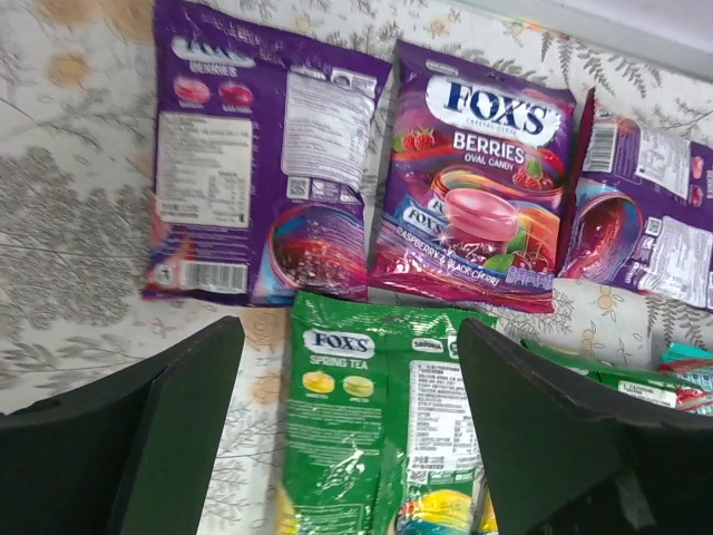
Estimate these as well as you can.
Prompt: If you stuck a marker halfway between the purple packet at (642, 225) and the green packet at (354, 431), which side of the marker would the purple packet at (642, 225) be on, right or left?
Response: Right.

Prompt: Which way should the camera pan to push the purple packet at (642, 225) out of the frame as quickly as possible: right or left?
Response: Left.

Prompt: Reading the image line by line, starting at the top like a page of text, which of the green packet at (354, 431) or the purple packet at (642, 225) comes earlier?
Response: The purple packet.

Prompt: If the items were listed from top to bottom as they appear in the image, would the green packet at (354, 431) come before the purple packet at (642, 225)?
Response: No.

